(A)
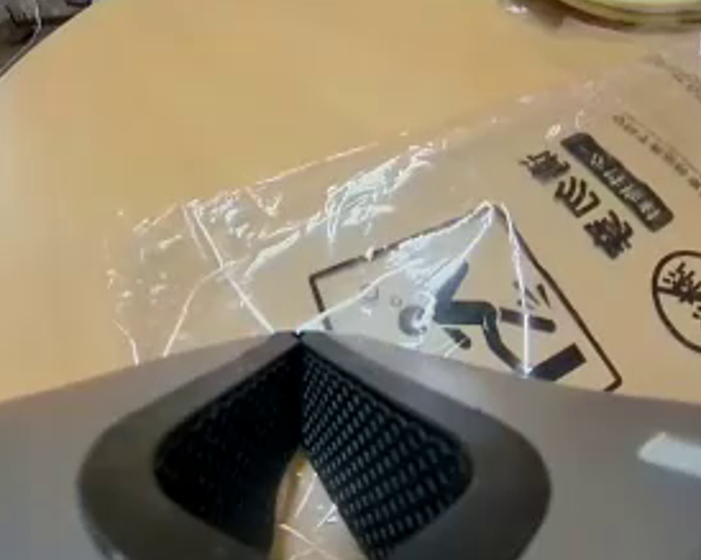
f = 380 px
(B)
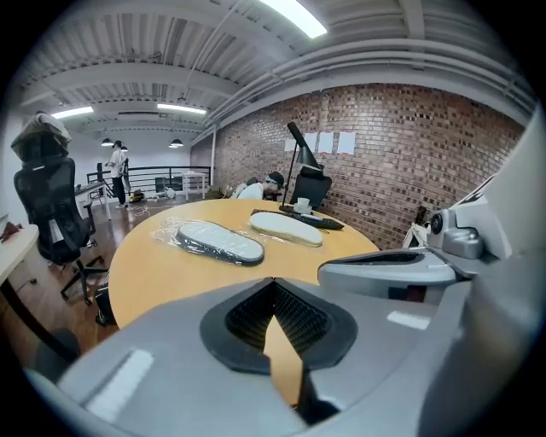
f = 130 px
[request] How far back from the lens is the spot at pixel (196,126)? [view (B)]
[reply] I'd say 424 centimeters.
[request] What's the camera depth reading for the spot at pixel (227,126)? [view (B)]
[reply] Estimated at 349 centimeters.
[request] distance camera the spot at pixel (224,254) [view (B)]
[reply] I'd say 30 centimeters.
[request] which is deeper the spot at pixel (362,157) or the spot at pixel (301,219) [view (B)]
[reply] The spot at pixel (362,157) is farther.
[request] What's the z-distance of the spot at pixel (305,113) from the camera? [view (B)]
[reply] Roughly 171 centimeters.
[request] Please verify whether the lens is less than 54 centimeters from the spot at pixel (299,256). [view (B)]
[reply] yep
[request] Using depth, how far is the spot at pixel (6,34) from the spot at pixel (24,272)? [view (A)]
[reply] My estimate is 426 centimeters.
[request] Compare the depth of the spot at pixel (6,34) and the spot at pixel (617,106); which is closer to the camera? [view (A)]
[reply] The spot at pixel (617,106) is closest.
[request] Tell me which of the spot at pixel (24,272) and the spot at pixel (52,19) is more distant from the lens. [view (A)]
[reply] the spot at pixel (52,19)
